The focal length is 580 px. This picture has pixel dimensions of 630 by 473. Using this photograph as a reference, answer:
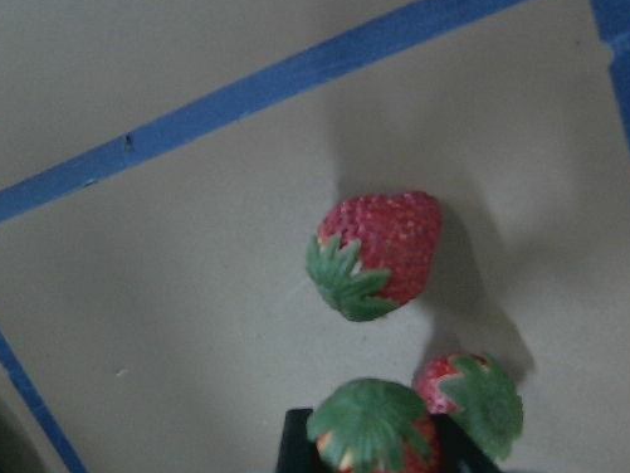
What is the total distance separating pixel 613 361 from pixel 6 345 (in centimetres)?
22.0

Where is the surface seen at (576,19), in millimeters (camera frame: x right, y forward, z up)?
(62, 136, 51)

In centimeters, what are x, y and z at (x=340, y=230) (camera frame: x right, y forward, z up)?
(0.7, 15.4, 0.1)

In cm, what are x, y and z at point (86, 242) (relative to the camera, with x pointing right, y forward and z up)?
(-7.9, 20.3, -0.2)

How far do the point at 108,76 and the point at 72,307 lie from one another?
89 millimetres

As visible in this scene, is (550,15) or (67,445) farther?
(67,445)

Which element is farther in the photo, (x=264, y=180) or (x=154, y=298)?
(x=154, y=298)

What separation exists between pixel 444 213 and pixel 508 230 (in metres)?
0.018

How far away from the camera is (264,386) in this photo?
0.206m

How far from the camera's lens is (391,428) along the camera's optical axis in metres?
0.135

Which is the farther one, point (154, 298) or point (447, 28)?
point (154, 298)

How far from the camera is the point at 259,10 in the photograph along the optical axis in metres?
0.156

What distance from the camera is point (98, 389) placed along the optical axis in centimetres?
23.0

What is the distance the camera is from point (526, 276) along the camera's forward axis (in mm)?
163

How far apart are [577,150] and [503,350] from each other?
2.49 inches

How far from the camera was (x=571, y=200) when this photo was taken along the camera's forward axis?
0.499 feet

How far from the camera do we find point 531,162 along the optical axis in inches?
5.95

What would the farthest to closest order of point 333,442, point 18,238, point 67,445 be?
point 67,445
point 18,238
point 333,442

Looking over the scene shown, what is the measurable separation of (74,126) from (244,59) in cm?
6.3

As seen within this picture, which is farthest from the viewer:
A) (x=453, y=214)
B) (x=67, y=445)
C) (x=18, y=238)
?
(x=67, y=445)

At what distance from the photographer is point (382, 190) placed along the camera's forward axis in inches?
6.52

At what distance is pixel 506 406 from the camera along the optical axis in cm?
15.6
